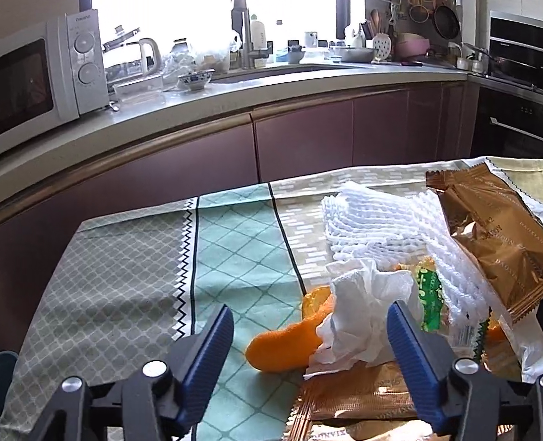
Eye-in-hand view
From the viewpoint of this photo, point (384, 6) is 139cm away.
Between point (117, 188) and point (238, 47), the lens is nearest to point (117, 188).
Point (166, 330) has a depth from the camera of 20cm.
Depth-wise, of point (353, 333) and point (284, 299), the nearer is point (353, 333).
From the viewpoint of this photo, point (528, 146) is 113cm away.
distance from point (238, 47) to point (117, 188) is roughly 80cm
